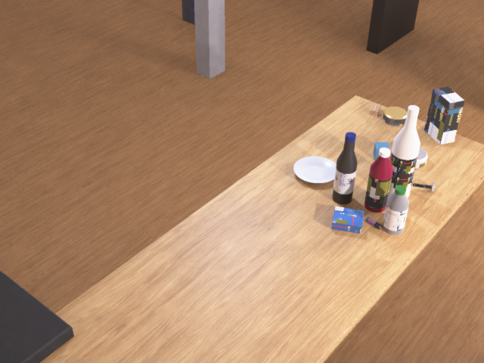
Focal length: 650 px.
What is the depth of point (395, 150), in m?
1.881
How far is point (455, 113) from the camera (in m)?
2.144
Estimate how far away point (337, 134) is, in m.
2.249
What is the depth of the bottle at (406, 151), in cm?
195.0
